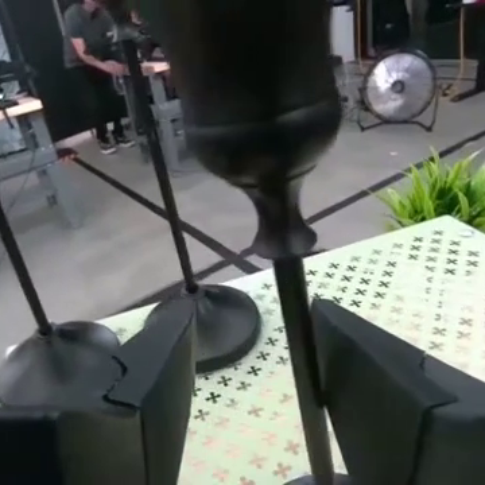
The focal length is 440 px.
* **fingertip-to-cup at <260, 94> distance (centimeters):** 5.8
